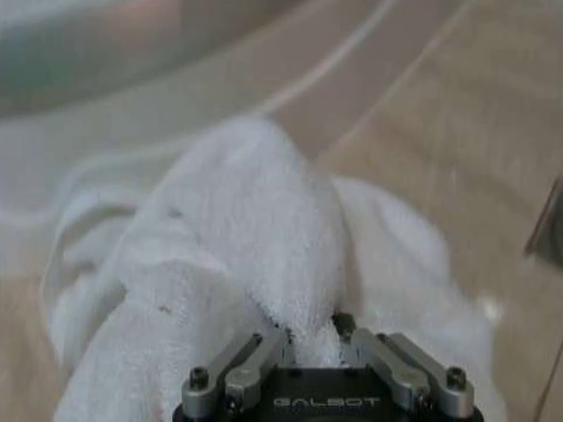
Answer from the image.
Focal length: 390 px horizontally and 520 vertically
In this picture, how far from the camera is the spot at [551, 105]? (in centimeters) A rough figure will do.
approximately 46 cm
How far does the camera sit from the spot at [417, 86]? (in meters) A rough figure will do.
approximately 0.50 m
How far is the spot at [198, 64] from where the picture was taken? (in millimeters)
approximately 348 mm
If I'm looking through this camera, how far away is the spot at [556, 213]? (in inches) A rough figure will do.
approximately 15 in
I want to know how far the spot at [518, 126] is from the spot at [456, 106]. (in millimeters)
approximately 73 mm
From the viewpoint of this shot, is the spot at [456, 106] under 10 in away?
no
